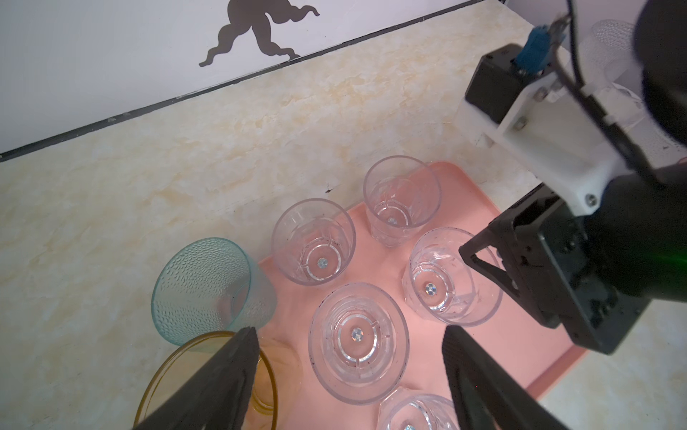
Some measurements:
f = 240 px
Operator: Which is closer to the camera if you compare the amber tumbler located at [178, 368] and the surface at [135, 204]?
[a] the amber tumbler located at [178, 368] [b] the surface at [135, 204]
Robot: a
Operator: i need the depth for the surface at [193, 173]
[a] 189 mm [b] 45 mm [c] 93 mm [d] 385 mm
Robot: d
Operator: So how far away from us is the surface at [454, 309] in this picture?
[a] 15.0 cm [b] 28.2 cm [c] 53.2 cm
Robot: b
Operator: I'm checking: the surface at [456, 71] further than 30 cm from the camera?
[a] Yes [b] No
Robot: a
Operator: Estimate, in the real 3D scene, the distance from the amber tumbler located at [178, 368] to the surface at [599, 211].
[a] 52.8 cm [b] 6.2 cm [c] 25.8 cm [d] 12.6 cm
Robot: c
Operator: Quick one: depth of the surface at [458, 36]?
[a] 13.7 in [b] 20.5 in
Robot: b
